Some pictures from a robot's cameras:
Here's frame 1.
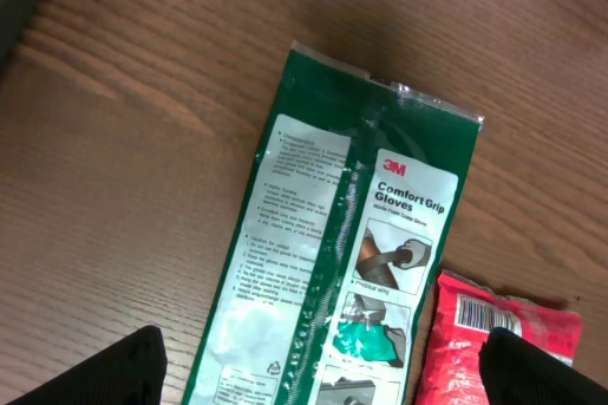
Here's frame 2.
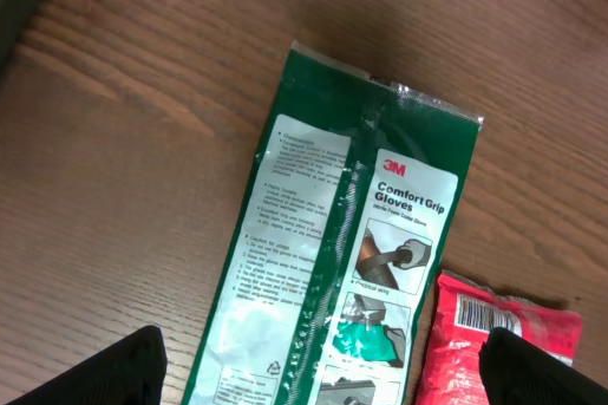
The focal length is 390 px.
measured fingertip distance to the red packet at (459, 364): 17.8 centimetres
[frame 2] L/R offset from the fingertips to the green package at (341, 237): 1.4 centimetres right
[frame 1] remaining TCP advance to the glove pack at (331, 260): 13.1 centimetres
